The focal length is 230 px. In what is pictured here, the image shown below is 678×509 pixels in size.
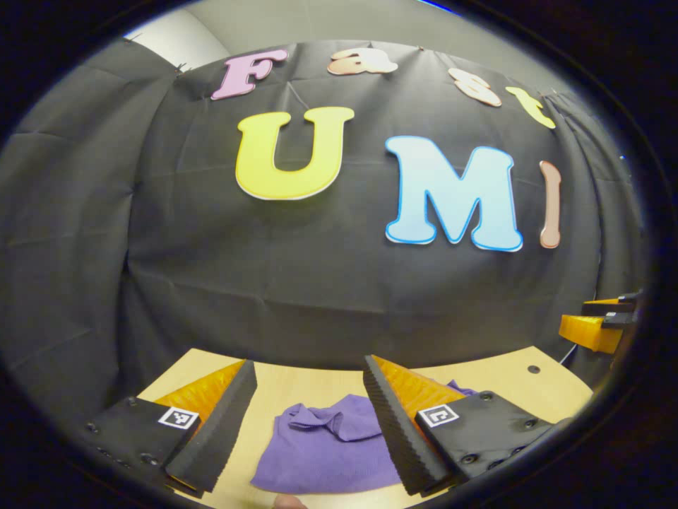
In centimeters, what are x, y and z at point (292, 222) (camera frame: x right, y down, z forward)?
(-11.8, -9.3, 55.6)

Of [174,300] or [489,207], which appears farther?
[174,300]

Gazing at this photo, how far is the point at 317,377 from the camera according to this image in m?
0.464

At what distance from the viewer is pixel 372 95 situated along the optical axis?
1.904 feet

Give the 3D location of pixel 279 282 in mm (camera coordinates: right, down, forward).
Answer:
(-150, 81, 553)

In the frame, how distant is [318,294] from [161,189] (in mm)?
696

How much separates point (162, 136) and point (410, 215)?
3.371 ft

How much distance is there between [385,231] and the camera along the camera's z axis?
0.534m

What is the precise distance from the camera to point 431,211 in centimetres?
52.3

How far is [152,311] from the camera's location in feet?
1.958

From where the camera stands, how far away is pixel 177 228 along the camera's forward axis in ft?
1.904

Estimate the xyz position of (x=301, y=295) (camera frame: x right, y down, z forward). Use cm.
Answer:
(-9.3, 11.7, 54.8)

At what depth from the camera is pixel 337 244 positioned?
54.4 centimetres

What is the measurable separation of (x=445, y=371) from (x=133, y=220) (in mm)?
1210

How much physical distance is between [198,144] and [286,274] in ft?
2.056

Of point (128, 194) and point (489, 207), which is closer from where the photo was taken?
point (489, 207)

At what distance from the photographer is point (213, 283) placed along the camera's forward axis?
56.8cm

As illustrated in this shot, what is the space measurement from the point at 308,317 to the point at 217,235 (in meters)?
0.363

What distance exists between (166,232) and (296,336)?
565 millimetres

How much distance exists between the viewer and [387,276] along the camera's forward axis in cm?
53.2
